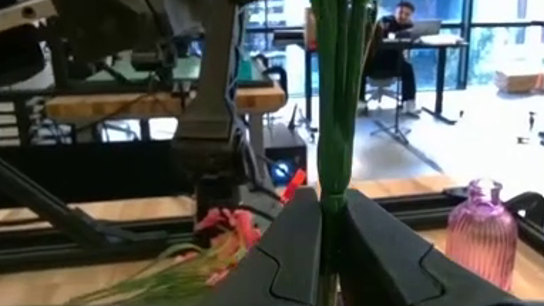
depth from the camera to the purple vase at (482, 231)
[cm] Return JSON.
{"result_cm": 40.3}
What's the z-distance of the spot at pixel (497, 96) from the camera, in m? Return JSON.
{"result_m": 4.525}
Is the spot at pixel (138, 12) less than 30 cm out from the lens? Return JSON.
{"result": true}
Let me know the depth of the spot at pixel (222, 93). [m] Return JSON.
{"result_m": 0.538}
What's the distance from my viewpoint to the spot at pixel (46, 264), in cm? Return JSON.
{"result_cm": 53.4}
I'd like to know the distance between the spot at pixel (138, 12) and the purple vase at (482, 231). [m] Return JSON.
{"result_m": 0.348}
